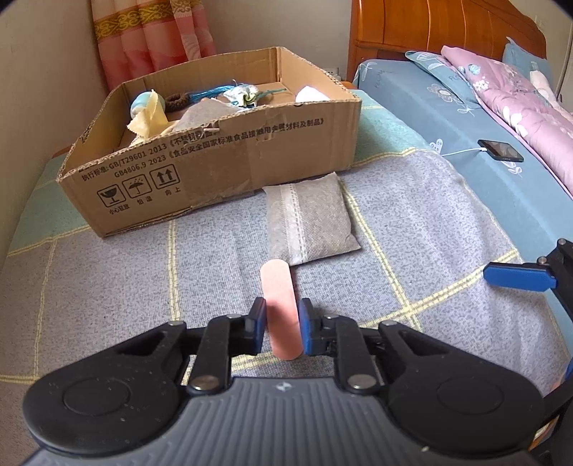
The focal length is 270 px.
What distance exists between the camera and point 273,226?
196 millimetres

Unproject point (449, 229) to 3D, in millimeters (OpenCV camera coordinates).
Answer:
(146, -10, 201)

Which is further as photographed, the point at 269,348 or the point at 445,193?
the point at 445,193

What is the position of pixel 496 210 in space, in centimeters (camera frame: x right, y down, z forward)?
(49.0, -7.0, 46.9)

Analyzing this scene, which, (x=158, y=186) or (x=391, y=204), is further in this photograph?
(x=391, y=204)

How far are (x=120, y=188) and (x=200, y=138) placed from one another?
7.4 centimetres

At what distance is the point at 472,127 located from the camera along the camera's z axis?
21.81 inches

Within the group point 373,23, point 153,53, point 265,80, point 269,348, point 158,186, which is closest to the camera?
point 269,348

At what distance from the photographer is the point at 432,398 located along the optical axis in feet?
0.153

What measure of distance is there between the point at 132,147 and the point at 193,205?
0.075 meters

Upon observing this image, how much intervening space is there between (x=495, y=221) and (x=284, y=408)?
0.899 ft

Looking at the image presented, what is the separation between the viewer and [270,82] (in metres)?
0.370

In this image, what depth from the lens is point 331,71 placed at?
42.76 inches

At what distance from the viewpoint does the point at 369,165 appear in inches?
9.95

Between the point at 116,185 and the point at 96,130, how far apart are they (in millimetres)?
110

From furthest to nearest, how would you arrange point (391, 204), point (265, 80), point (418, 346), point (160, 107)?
1. point (265, 80)
2. point (160, 107)
3. point (391, 204)
4. point (418, 346)

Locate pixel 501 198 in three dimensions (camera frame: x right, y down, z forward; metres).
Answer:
(0.491, -0.096, 0.449)

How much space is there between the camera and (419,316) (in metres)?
0.160

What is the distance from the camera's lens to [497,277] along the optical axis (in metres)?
0.142

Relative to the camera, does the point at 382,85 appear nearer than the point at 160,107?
No

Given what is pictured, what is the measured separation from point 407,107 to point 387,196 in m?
0.680

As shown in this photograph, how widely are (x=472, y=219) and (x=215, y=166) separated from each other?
0.227 meters

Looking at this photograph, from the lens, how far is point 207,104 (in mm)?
265
